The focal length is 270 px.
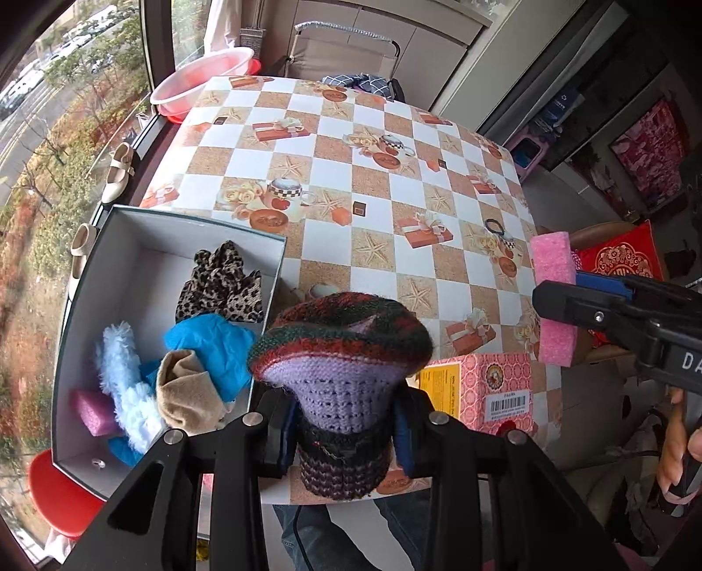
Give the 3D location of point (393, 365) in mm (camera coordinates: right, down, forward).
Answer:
(15, 19, 78)

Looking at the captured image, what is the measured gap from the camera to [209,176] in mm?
338

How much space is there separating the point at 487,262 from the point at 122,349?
0.541m

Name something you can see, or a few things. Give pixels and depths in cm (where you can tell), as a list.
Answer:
- leopard-print scrunchie [223,281]: 24.3 cm
- grey box [109,246]
- pink carton [492,387]: 18.7 cm
- table [334,246]: 35.7 cm
- blue cloth [211,347]: 21.4 cm
- knitted hat [342,347]: 7.4 cm

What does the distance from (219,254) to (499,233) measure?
487mm

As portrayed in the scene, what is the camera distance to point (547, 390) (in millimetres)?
390

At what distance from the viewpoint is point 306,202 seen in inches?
14.41

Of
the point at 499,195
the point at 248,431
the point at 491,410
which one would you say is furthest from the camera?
the point at 499,195

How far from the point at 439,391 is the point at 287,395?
0.189m

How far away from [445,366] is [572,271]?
15.4 cm

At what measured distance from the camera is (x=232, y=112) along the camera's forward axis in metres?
0.382

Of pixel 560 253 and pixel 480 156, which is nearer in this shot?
pixel 560 253

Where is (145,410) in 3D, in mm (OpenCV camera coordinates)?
(-186, 103, 185)

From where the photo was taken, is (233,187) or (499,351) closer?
(233,187)

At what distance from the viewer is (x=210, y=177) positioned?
33.9cm

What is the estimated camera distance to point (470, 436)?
6.7 cm

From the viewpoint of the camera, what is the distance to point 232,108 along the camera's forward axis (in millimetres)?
385

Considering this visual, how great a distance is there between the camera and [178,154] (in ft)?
1.094
